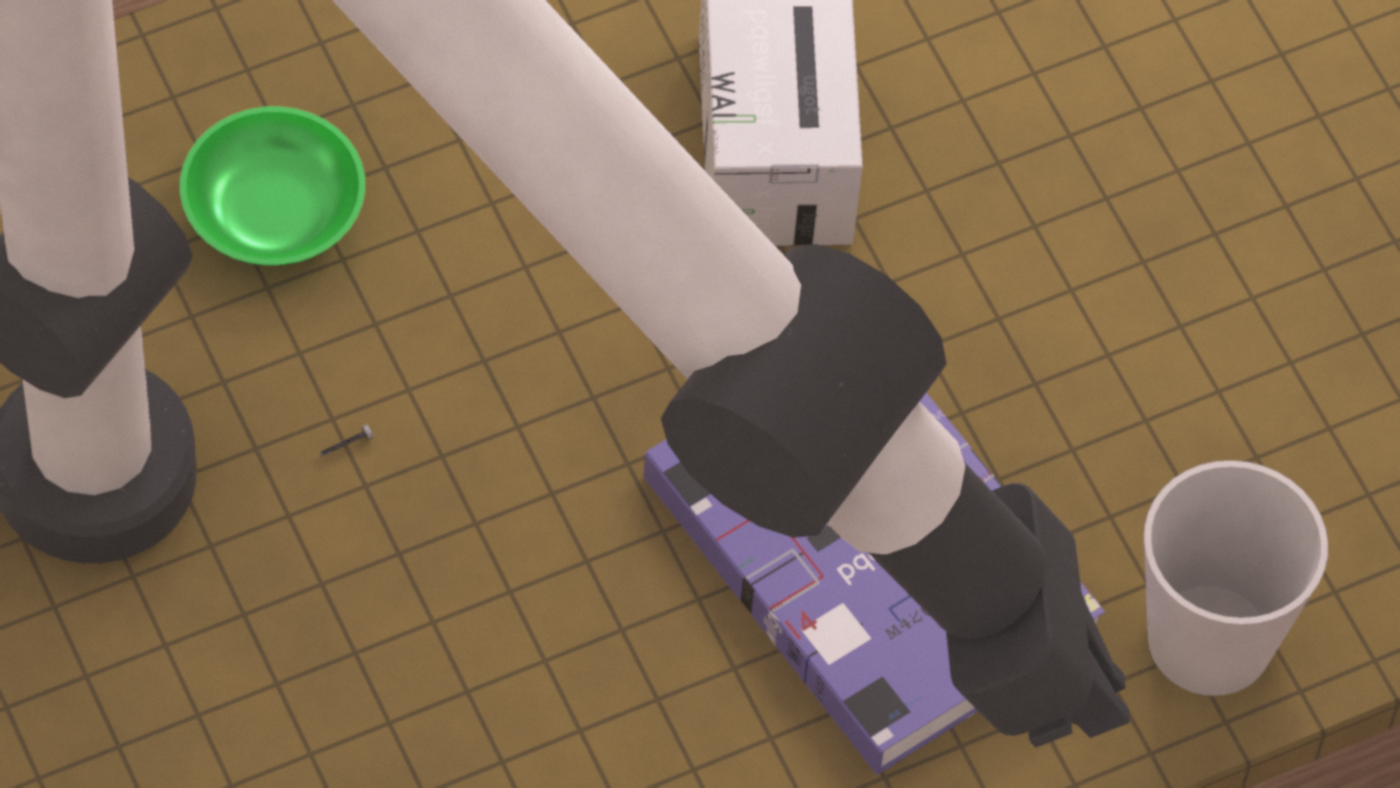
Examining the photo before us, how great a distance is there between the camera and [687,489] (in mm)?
2636

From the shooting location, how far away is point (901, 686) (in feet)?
8.499

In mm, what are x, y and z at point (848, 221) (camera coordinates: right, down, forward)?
(71, -83, 2713)

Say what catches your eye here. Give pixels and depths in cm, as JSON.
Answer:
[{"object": "bolt", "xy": [343, 443], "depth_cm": 266.3}, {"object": "box", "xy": [783, 115], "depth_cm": 268.1}]

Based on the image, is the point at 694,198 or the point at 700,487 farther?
the point at 700,487

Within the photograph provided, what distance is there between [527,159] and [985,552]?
23.5 centimetres

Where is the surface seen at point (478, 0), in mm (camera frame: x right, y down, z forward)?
(-79, -140, 2013)

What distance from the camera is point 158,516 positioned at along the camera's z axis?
2613 millimetres

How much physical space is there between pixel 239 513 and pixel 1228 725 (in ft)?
1.549

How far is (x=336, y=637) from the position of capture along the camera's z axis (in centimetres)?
261.8

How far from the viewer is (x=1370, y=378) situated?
8.884 feet

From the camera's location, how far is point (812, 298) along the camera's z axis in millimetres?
2029

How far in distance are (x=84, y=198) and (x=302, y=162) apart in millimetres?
360

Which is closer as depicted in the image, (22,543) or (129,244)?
(129,244)

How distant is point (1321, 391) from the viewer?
270.3cm

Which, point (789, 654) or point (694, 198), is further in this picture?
point (789, 654)

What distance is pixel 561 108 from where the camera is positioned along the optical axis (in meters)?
2.014

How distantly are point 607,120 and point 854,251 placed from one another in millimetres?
721
